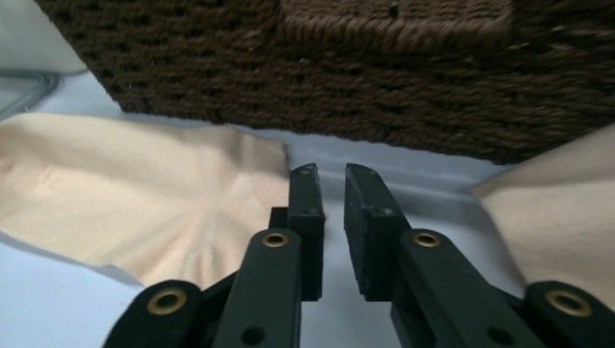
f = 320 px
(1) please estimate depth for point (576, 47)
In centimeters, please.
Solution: 9.8 cm
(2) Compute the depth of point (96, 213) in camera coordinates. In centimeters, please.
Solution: 15.7 cm
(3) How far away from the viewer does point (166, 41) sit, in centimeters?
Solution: 16.2 cm
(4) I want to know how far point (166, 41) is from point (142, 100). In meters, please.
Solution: 0.057 m
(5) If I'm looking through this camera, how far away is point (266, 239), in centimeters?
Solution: 7.0 cm
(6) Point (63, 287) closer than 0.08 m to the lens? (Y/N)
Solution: N
